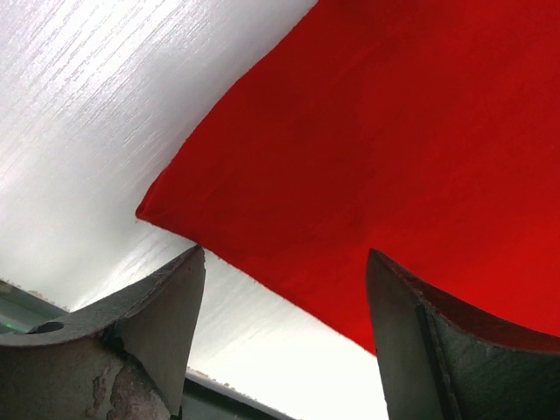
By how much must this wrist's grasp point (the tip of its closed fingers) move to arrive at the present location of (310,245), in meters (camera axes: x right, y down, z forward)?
(0.011, -0.004, 0.011)

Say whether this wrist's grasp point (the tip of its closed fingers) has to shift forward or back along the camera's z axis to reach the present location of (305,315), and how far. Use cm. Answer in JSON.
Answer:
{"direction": "forward", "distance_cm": 3.4}

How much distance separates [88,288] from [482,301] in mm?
191

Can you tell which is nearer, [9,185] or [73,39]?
[73,39]

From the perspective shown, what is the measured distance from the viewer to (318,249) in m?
0.162

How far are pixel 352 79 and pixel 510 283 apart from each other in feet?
0.465

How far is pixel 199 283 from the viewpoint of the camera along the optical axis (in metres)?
0.140

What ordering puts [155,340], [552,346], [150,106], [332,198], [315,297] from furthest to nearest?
[315,297] → [332,198] → [150,106] → [155,340] → [552,346]

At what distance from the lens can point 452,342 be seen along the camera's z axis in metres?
0.071

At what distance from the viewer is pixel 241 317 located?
179 millimetres

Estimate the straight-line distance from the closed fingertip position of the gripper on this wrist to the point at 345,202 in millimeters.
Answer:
33

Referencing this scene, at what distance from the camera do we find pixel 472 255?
176mm

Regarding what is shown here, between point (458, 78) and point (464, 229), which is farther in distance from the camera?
point (464, 229)

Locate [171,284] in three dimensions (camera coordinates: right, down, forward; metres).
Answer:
(-0.030, 0.021, 0.104)

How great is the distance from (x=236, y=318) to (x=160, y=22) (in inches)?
4.99

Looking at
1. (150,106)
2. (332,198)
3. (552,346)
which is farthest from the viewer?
(332,198)

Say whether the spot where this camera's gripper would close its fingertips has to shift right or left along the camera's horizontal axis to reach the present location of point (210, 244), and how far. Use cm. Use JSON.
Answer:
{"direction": "left", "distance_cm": 2.9}

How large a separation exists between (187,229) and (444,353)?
0.102m

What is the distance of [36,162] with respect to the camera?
4.94 inches

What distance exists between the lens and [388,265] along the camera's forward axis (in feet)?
0.393

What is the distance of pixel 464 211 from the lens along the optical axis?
0.526 ft

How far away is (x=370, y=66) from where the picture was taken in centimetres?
12.2

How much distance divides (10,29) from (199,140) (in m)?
0.059

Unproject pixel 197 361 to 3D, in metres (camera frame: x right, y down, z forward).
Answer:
(-0.042, 0.078, 0.193)

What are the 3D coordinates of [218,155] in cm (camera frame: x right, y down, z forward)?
(-2.2, -1.9, 13.3)

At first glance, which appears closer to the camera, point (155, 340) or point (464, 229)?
point (155, 340)

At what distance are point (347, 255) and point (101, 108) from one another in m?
0.111
